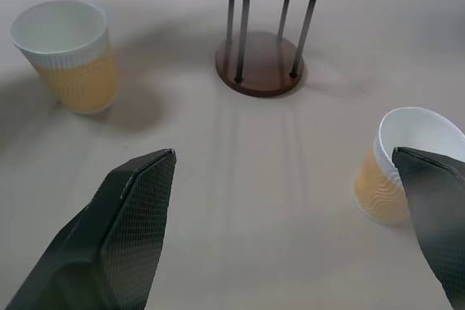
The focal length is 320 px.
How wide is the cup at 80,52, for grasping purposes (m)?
Roughly 0.069 meters
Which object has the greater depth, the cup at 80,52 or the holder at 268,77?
The holder
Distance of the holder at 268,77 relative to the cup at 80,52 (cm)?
Roughly 18.6 centimeters
